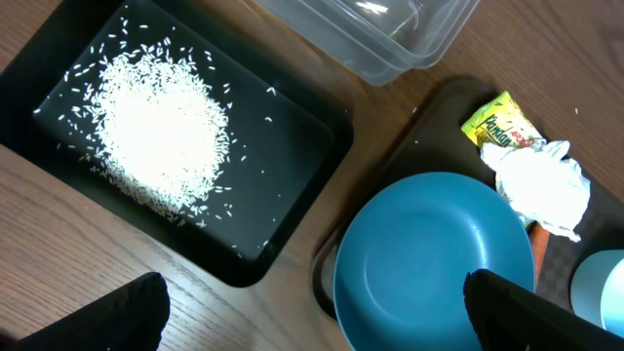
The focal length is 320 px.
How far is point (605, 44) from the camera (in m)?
0.387
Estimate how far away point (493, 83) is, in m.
0.362
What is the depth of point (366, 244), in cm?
32.3
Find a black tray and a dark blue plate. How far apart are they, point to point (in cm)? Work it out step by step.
Black tray: pixel (295, 146), depth ≈ 32.5 cm
Dark blue plate: pixel (436, 229), depth ≈ 34.0 cm
Difference in the image plane ≈ 17.4 cm
Depth difference = 34.0 - 32.5 = 1.5 cm
Total distance = √(difference in the image plane² + depth difference²) = √(17.4² + 1.5²) = 17.5 cm
